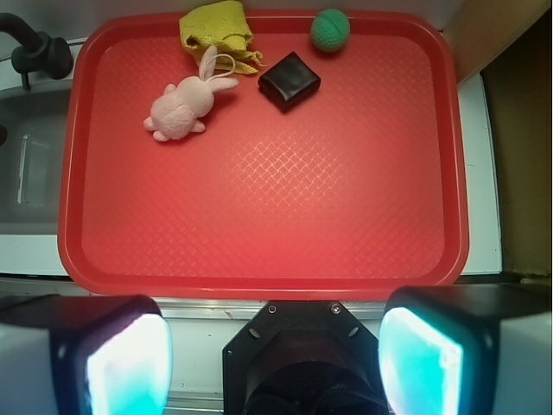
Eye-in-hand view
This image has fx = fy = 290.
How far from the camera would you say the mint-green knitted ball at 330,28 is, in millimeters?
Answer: 278 mm
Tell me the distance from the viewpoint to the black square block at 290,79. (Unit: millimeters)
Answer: 284 mm
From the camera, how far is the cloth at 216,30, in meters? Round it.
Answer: 0.28 m
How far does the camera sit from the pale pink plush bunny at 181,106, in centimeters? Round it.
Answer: 27 cm
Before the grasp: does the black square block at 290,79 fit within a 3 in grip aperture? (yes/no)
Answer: yes
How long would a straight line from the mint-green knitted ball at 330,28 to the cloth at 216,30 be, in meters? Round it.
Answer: 0.12 m
